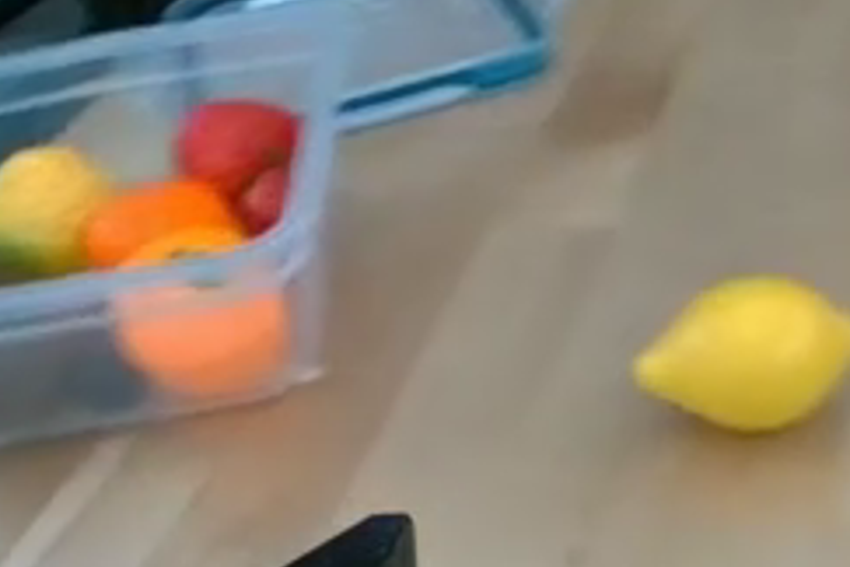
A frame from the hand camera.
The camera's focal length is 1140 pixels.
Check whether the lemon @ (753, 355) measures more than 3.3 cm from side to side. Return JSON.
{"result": true}

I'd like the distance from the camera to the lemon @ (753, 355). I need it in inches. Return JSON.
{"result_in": 12.0}

